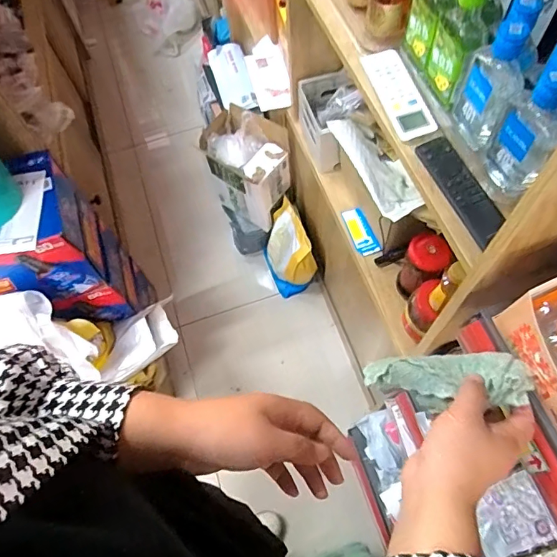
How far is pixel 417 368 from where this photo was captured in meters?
0.417

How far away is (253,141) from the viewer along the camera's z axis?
49.99 inches

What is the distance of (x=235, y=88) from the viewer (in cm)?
136.0

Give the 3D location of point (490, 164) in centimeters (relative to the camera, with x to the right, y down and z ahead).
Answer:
(23.0, -12.4, 50.1)

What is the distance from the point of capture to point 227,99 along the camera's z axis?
137.1 centimetres

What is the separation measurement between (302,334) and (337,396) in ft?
0.694

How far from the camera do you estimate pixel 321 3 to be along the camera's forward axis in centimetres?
65.5

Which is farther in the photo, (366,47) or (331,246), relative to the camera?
(331,246)

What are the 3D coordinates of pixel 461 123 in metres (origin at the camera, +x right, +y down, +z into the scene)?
(0.209, -0.177, 0.527)

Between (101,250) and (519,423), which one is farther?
(101,250)

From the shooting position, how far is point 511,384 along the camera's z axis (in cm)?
39.1

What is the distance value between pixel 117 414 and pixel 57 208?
0.707 meters

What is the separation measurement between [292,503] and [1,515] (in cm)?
119.5

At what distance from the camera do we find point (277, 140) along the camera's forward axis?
126.1 centimetres

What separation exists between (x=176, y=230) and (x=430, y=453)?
4.789ft

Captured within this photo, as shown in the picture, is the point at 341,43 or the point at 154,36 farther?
the point at 154,36

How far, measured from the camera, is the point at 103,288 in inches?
41.48

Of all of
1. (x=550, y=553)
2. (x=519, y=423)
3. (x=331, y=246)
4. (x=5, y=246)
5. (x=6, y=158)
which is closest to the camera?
(x=519, y=423)

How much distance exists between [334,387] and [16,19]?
1.345 metres

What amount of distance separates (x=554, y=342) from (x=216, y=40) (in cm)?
141.6

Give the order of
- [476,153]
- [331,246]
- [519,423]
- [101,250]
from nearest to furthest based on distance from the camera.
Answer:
[519,423] → [476,153] → [101,250] → [331,246]

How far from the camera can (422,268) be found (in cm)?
72.2

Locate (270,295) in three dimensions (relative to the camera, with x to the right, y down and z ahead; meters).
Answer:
(-0.025, 0.053, 1.494)
